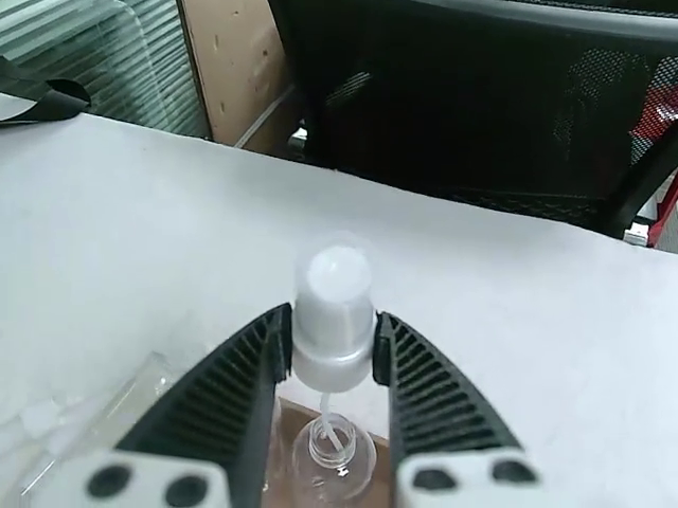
What's nearer the camera in this picture, the surface at x=654, y=354 or the surface at x=99, y=437?
surface at x=99, y=437
Next: the surface at x=328, y=370 or the surface at x=439, y=312, which is closer to the camera?
surface at x=328, y=370
The surface at x=256, y=54 is how far from the camera, in inches? Leave out the unit.
53.9
Less than 10 inches from the camera: is that where the surface at x=121, y=215 is?
no
Estimate the distance between the camera and the surface at x=590, y=33. Report lengths in inches. Leave out the unit.
13.4
